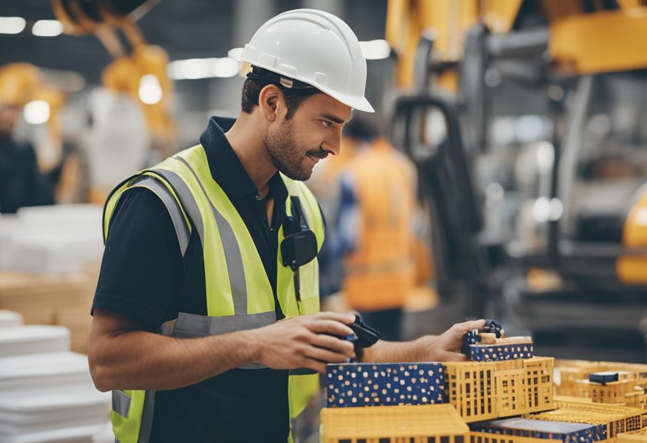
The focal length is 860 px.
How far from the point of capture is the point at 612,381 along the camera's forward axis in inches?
105

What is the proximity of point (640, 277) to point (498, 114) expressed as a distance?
26835 mm

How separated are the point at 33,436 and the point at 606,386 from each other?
2.38m

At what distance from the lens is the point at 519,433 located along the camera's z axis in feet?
7.25

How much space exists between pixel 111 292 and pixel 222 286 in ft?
1.04

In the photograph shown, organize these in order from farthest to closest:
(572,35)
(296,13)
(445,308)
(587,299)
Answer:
(445,308) → (587,299) → (572,35) → (296,13)

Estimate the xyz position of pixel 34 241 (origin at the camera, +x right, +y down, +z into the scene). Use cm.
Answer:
(-178, 12, 532)

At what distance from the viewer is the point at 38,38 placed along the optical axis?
1256 inches

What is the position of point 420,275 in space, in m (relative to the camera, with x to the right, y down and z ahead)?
(1.35, 0.75, 11.96)

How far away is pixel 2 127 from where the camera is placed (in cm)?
764

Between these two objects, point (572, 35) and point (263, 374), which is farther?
point (572, 35)

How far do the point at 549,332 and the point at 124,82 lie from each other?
6.08 meters

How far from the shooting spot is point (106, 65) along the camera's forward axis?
35.2 m

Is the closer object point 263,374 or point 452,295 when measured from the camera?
point 263,374

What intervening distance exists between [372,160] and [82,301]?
140 inches

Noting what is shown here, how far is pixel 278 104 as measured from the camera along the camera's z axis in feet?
8.00

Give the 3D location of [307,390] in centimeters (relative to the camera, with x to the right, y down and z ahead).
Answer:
(-5, 53, 270)

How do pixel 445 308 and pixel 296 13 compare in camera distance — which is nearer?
pixel 296 13

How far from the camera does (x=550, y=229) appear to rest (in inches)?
255

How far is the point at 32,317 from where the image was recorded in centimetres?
495

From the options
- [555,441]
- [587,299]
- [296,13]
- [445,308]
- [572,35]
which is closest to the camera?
[555,441]

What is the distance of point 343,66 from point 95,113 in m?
9.17

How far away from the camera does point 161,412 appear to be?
7.75 ft
